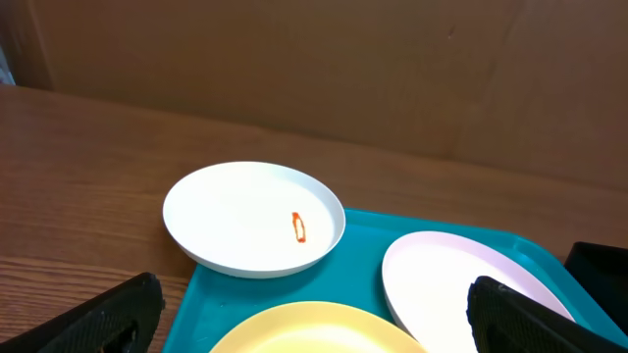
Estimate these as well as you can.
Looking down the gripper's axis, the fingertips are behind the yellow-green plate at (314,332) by 4 inches.
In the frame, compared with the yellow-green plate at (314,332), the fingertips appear higher.
